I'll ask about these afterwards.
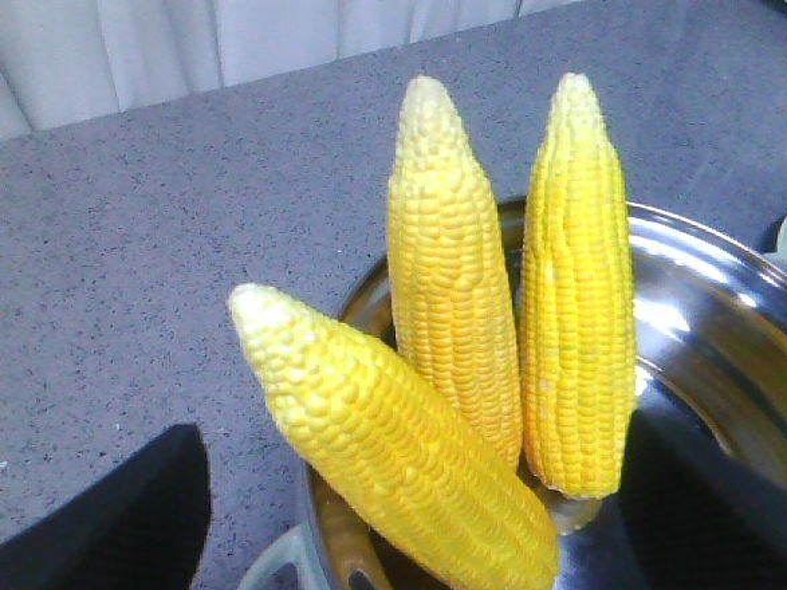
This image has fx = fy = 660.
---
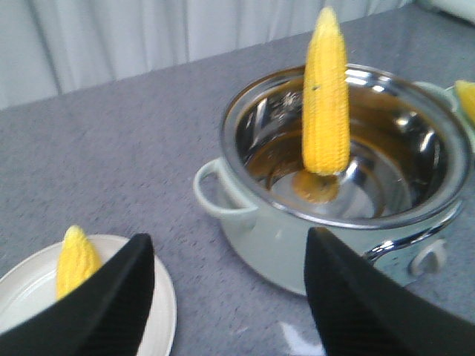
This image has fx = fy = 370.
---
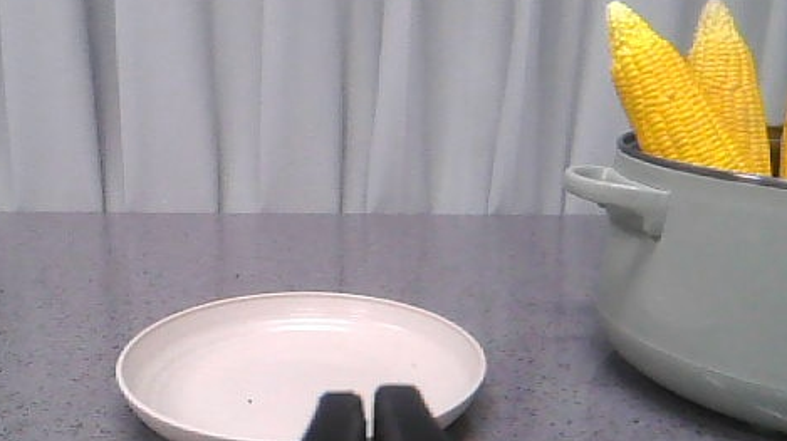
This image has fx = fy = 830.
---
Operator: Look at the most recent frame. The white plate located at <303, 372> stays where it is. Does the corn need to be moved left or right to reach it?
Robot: left
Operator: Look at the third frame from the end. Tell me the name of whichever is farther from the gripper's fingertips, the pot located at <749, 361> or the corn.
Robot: pot
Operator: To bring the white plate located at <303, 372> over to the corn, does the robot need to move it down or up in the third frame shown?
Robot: up
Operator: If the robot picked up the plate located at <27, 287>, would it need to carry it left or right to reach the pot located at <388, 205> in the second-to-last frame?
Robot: right
